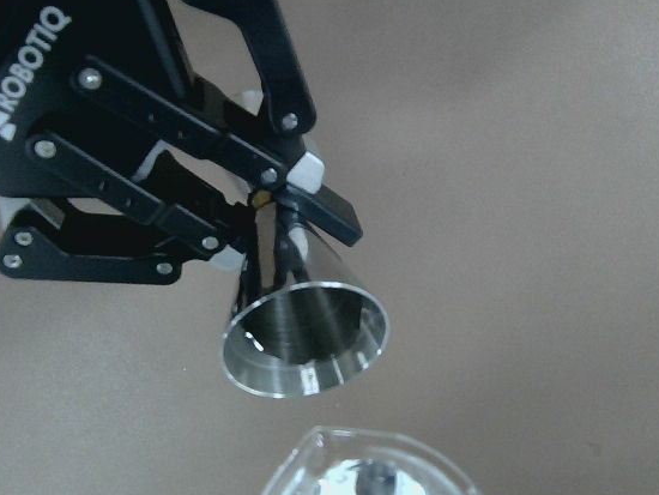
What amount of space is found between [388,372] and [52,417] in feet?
0.79

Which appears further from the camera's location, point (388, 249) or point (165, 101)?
point (388, 249)

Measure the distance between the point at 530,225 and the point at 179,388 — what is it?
25.4 centimetres

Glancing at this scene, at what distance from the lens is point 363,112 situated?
12.54 inches

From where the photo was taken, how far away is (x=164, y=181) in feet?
0.48

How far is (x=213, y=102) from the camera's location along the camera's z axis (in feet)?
0.46

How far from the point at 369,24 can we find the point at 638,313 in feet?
0.81

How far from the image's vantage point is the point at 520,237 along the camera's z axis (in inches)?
13.52

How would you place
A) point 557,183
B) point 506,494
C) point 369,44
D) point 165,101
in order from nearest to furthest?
point 165,101 < point 369,44 < point 557,183 < point 506,494

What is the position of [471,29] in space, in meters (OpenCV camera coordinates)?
(0.077, -0.118, 0.304)

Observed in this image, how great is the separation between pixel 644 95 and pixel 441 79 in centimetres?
11.4

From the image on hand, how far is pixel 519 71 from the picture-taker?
0.31 m

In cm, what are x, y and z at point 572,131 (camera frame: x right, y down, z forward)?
(13.9, -6.7, 32.2)

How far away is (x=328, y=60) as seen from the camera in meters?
0.31

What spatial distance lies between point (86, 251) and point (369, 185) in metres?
0.21

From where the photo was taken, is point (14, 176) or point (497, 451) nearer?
point (14, 176)

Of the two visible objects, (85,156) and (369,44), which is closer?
(85,156)

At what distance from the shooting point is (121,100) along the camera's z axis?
12.4 cm

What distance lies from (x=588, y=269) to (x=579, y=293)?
17 mm

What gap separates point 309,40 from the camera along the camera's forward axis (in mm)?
306

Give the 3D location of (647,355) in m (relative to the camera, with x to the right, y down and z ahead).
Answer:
(0.210, 0.071, 0.370)

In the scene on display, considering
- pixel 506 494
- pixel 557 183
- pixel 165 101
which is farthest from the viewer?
pixel 506 494

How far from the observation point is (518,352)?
1.212ft
